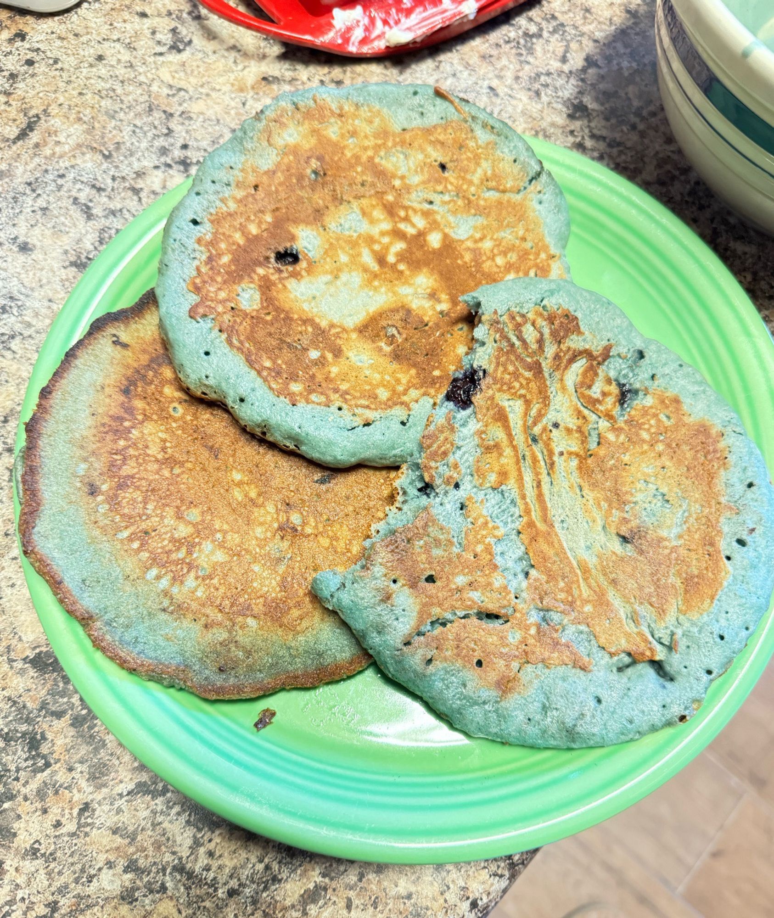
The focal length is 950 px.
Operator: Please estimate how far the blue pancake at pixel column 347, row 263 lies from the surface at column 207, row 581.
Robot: Straight line: 12.0 cm.
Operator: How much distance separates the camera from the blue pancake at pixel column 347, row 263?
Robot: The camera is 33.2 cm from the blue pancake at pixel column 347, row 263.
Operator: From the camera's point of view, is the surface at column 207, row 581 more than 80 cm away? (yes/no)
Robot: no
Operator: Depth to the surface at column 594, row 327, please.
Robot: Close to 32.6 cm.
